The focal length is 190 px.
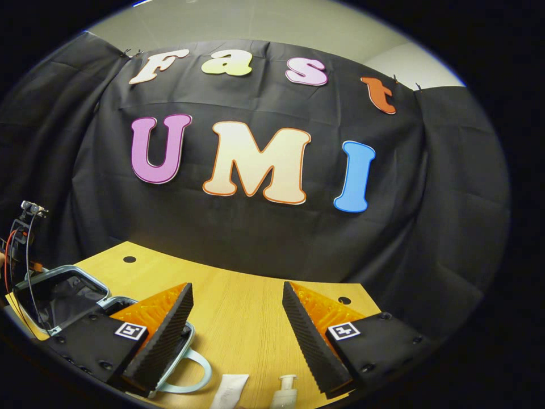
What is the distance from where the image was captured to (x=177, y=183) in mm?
651

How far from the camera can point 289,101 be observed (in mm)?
674

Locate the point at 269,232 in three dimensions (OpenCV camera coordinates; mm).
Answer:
(-8, 121, 703)

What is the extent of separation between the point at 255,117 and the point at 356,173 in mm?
481

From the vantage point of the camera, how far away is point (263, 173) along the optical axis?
26.33 inches

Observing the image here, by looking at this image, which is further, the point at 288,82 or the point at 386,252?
the point at 386,252

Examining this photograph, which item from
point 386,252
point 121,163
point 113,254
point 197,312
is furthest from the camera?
point 386,252

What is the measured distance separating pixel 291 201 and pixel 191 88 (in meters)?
0.732

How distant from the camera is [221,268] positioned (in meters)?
0.723

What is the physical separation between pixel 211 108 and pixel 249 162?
0.319 m

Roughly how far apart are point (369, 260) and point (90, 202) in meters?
1.486

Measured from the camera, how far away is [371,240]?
741 millimetres

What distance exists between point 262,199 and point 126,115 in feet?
2.763

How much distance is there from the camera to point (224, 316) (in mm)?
425

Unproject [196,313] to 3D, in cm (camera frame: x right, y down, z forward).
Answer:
(-20.1, 35.8, 40.1)

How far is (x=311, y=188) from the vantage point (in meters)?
0.692

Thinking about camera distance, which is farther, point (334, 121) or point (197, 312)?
point (334, 121)

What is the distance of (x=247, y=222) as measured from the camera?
692 millimetres

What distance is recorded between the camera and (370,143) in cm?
69.2

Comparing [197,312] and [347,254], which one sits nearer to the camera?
[197,312]

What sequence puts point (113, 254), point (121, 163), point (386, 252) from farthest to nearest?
1. point (386, 252)
2. point (121, 163)
3. point (113, 254)

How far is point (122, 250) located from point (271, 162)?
0.796 metres

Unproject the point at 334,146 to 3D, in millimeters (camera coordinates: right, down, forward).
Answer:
(262, -266, 685)
